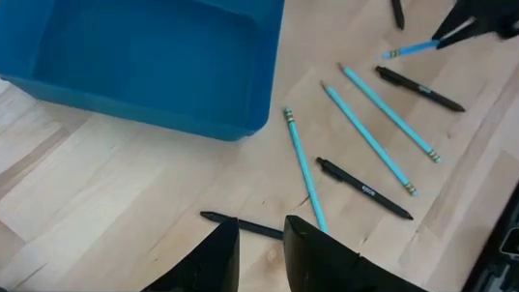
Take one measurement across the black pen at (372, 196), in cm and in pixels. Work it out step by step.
Physical size: about 14.4 cm
Opposite edges: (316, 160), (410, 220)
Apparent size = sqrt((410 - 316)^2 + (220 - 160)^2) = 112 px
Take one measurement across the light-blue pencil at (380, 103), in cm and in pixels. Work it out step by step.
Physical size: about 18.6 cm
Opposite edges: (340, 64), (439, 161)
Apparent size = sqrt((439 - 340)^2 + (161 - 64)^2) = 139 px
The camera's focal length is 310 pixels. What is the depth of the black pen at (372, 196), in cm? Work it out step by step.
Depth = focal length * physical size / apparent size = 310 * 14.4 / 112 = 39.9 cm
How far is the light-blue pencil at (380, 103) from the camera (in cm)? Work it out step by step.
Depth = focal length * physical size / apparent size = 310 * 18.6 / 139 = 41.5 cm
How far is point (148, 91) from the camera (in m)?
0.350
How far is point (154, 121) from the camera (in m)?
0.324
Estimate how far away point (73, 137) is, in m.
0.326
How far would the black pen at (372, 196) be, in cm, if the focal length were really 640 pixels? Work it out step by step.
Depth = focal length * physical size / apparent size = 640 * 14.4 / 112 = 82.3 cm
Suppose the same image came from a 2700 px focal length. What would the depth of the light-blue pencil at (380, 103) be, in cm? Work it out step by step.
Depth = focal length * physical size / apparent size = 2700 * 18.6 / 139 = 361.3 cm
